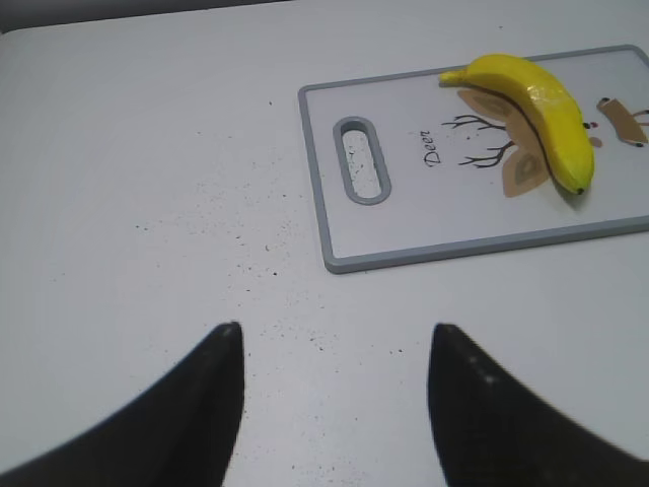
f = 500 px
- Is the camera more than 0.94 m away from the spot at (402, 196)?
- no
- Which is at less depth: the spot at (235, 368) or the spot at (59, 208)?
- the spot at (235, 368)
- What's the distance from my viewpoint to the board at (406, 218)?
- 0.408 m
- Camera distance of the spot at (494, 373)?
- 0.094 m
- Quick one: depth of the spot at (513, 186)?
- 0.421 m
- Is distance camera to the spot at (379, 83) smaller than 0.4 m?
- no
